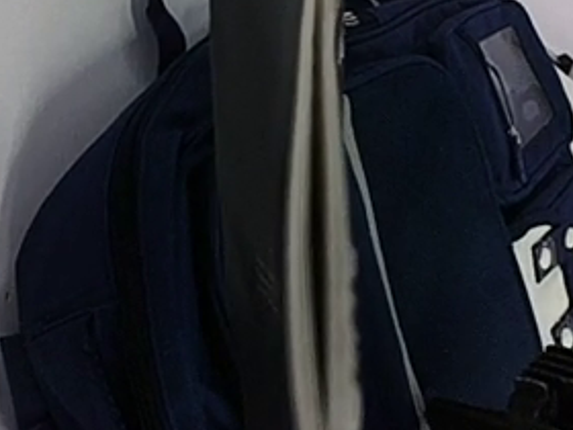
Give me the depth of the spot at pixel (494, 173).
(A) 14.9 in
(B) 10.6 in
(A)
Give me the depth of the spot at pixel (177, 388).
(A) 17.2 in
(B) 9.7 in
(B)
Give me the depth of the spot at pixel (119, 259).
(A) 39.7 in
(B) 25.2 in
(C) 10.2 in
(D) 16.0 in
(C)
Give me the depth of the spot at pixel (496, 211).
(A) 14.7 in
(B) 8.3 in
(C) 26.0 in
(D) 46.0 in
(A)
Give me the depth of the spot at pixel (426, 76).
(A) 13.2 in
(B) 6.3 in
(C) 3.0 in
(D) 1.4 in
(A)
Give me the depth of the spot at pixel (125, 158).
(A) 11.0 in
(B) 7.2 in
(A)
